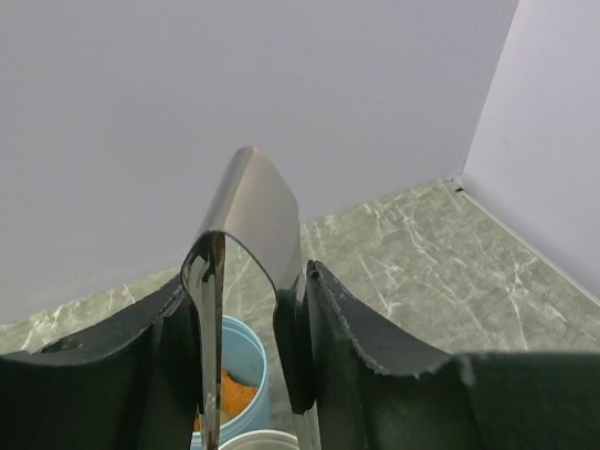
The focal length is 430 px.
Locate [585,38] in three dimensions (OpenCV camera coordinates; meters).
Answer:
(0.361, -0.237, 0.558)

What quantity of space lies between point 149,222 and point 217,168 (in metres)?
0.116

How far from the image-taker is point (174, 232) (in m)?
0.594

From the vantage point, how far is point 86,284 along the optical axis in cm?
57.5

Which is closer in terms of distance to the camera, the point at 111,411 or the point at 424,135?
the point at 111,411

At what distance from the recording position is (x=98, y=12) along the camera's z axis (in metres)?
0.388

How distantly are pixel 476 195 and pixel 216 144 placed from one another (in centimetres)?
49.4

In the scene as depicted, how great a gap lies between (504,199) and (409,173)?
168mm

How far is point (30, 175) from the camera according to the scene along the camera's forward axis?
0.453 m

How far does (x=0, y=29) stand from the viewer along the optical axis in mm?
361

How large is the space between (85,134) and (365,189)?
43.7cm

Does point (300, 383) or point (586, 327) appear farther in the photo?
point (586, 327)

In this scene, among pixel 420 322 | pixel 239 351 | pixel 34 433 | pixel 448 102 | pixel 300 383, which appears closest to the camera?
pixel 34 433

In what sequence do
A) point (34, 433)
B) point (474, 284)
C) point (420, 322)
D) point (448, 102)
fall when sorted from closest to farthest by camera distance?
point (34, 433) → point (420, 322) → point (474, 284) → point (448, 102)

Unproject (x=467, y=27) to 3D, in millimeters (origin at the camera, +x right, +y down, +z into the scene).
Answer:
(233, -276, 606)

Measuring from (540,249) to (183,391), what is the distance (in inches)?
28.33

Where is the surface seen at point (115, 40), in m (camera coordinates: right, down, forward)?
(-0.181, -0.181, 0.410)

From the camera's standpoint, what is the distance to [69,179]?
477mm

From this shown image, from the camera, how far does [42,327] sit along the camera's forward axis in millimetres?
545

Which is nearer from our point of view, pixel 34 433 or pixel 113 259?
pixel 34 433

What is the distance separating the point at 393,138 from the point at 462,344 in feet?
1.037

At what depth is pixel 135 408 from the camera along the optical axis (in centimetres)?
6.9

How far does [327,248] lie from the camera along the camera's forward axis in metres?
0.665
